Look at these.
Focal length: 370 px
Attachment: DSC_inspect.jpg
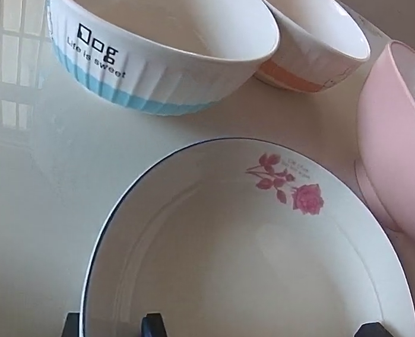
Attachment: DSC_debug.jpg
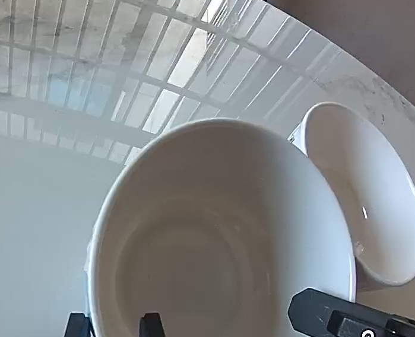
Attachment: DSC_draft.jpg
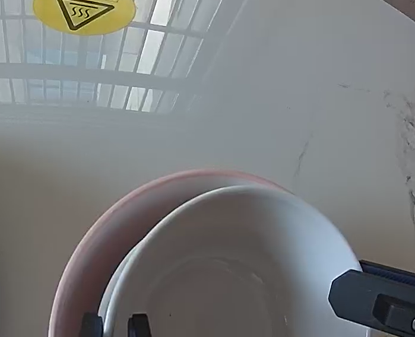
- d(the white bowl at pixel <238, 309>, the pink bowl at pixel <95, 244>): 8 cm
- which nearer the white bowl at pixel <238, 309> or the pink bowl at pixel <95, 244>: the pink bowl
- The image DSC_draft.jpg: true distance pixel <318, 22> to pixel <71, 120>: 36 cm
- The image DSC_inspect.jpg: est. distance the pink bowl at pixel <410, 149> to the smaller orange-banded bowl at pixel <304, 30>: 8 cm
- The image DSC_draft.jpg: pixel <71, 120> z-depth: 24 cm
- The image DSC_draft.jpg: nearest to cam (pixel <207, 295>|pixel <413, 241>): pixel <207, 295>
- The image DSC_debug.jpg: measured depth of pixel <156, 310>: 15 cm
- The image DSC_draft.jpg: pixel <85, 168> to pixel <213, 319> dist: 13 cm
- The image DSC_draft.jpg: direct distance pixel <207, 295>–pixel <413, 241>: 27 cm
